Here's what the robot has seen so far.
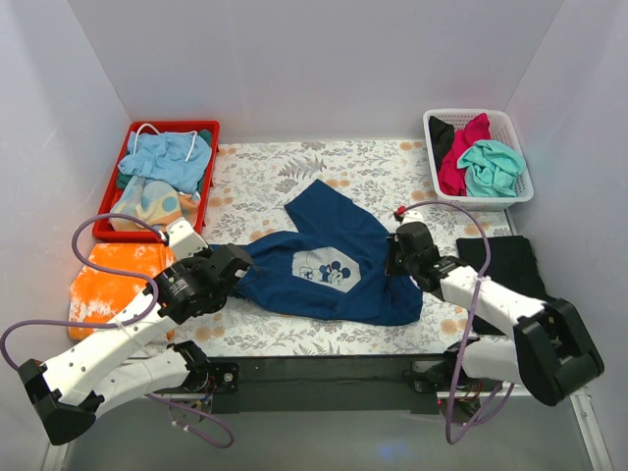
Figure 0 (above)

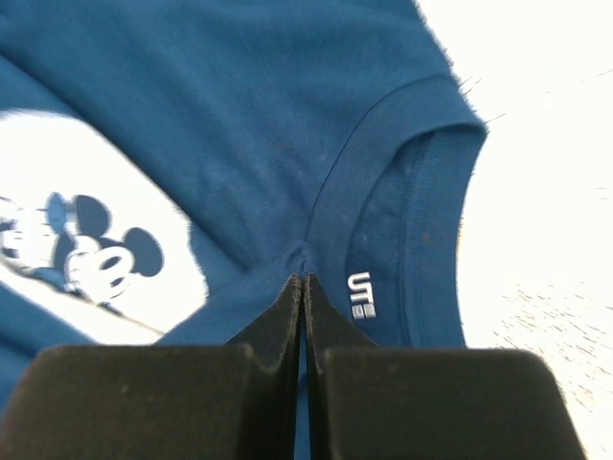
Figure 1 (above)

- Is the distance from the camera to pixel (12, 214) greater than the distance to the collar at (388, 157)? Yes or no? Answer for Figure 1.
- yes
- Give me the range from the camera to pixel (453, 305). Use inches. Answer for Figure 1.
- Maybe 6.8 inches.
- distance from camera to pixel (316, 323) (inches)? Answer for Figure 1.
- About 3.7 inches from the camera.
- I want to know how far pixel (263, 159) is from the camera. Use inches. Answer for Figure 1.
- Looks like 7.2 inches.
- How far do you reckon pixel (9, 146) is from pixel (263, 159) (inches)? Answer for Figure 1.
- The distance is about 6.3 inches.
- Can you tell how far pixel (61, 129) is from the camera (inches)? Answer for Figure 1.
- 8.0 inches from the camera.
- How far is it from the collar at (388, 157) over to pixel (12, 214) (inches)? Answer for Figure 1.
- ~8.7 inches
